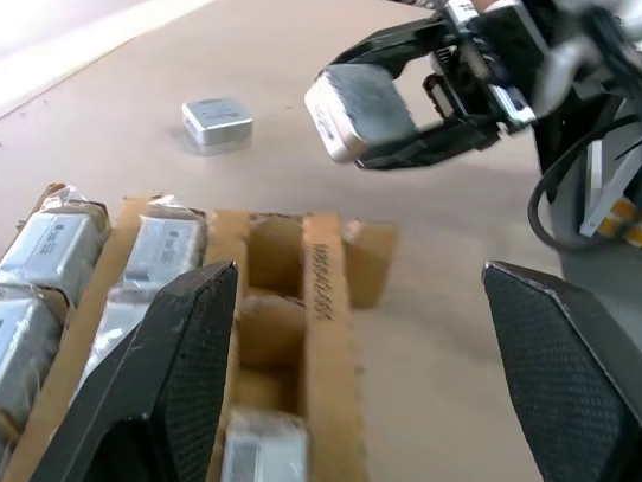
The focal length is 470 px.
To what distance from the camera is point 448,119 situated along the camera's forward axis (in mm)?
224

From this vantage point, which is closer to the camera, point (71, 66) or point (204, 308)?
point (204, 308)

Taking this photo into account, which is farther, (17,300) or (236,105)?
(236,105)

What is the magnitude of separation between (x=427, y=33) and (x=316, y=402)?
176mm

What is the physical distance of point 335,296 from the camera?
186 millimetres

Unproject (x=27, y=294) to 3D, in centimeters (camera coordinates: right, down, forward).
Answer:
(-10.2, 1.9, 16.0)

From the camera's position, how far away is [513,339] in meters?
0.088

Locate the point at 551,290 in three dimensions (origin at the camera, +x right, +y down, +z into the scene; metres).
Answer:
(0.038, 0.008, 0.076)

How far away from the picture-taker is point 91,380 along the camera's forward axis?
64mm

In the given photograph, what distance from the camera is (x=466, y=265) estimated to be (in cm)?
25.9

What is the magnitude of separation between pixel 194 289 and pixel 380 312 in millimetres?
157

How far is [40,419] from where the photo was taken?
0.462ft

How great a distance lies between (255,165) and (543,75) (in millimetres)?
177

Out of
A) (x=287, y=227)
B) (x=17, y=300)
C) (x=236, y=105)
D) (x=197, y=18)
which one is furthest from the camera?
(x=197, y=18)

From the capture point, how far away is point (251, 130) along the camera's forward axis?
1.083 feet

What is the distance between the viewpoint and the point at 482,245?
276 mm

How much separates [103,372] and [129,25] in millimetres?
481

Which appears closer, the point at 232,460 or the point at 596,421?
the point at 596,421

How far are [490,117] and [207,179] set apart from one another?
167mm

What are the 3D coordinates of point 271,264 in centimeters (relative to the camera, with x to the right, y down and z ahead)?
(-2.2, 1.1, 21.3)

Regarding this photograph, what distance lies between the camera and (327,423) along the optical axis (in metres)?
0.146

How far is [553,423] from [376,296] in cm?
15.1

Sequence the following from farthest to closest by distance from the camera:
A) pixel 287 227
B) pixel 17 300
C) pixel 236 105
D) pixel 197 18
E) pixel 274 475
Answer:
pixel 197 18, pixel 236 105, pixel 287 227, pixel 17 300, pixel 274 475
